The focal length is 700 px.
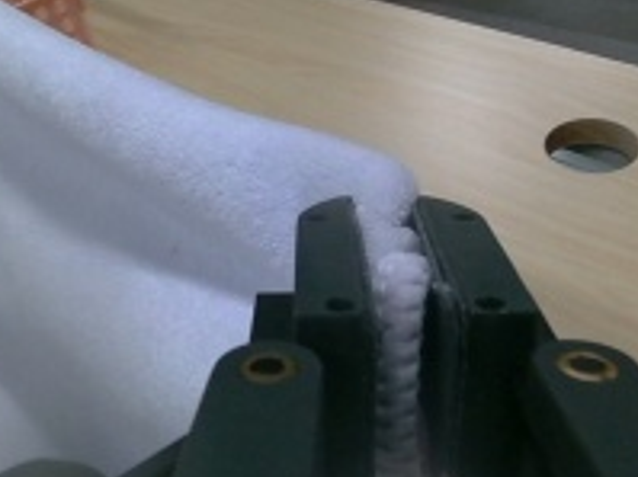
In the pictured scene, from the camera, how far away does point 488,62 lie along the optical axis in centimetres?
45.4

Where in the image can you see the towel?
(126, 228)

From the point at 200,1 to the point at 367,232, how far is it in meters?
0.575

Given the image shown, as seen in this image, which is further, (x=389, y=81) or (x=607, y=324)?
(x=389, y=81)

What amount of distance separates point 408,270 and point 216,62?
0.466 metres

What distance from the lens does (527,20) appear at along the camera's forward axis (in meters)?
1.647

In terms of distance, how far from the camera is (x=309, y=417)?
62mm

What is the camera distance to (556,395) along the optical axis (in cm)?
6.5

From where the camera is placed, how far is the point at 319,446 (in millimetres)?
62

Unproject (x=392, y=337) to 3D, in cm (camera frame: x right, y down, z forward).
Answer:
(0.9, 1.2, 8.6)

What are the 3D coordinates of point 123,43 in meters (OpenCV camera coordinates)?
(-0.166, -0.167, 0.587)

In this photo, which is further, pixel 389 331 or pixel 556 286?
pixel 556 286

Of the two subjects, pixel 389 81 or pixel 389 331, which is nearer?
pixel 389 331

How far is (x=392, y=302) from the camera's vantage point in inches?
3.39

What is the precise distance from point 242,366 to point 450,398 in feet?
0.084

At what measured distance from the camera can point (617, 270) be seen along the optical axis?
31.0 centimetres

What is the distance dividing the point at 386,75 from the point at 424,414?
40.0 centimetres

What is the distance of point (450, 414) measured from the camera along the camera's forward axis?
8.0 centimetres
